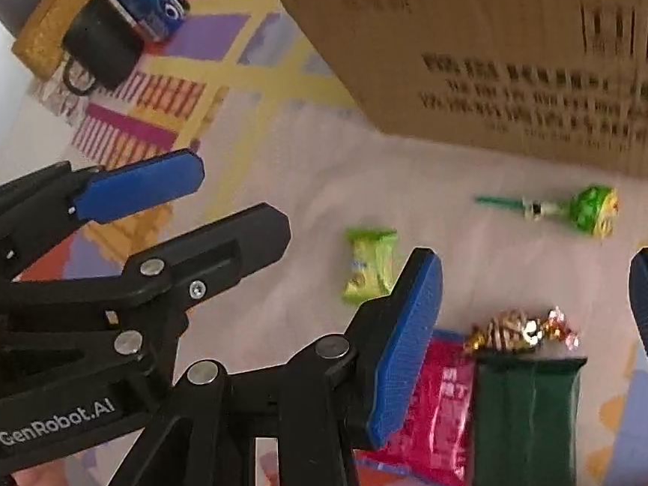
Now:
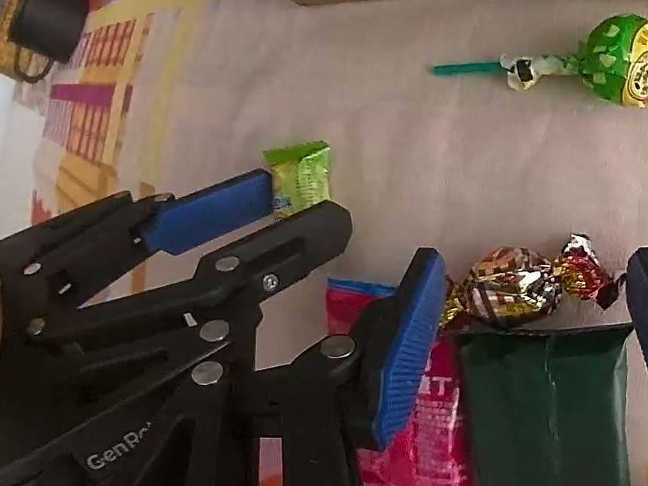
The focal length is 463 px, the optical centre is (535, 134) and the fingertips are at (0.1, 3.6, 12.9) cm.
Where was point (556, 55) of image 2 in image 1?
[557, 202]
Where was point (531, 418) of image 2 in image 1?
[517, 417]
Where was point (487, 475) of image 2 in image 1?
[480, 459]
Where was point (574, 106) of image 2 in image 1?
[563, 234]
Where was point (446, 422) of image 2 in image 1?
[460, 416]
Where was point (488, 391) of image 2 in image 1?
[491, 396]
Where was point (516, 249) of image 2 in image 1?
[520, 310]
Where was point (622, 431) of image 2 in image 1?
[574, 432]
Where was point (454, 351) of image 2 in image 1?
[474, 367]
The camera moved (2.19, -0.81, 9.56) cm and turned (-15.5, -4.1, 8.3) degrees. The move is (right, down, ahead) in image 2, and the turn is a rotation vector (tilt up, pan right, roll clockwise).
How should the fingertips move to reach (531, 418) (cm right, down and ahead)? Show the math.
Same point in image 1: (517, 417)
Lens distortion: too large to triangulate
Depth by eye: about 11.2 cm
Right of the camera: about -0.1 cm
Down from the camera: about 7.9 cm
From the fingertips = (right, down, depth) - fingertips = (-0.1, 7.9, 11.2) - (0.1, 3.6, 12.9) = (-0.2, 4.3, -1.7) cm
Would the fingertips close on that exact spot? no
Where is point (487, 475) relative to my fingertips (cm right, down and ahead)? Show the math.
Same point in image 1: (480, 459)
Lens distortion: large, but it mostly cancels out here
Corrected for the turn = (480, 459) rotated by (15.5, 4.1, -8.3) degrees = (551, 300)
Parallax in y = 300 - 475 = -175 px
Pixels from centre = 300 - 134 = 166 px
Depth = (focal length * move down - pixels from centre * move ahead) / parallax = (463 * (-0.81) - 166 * 9.56) / (-175) = (-375.03 - 1586.96) / (-175) = -1961.99 / (-175) = 11.2 cm
Right of the camera: about -1.5 cm
Down from the camera: about 10.4 cm
From the fingertips = (right, down, depth) - fingertips = (-1.5, 10.4, 11.2) - (0.1, 3.6, 12.9) = (-1.6, 6.8, -1.7) cm
Would the fingertips close on that exact spot? no
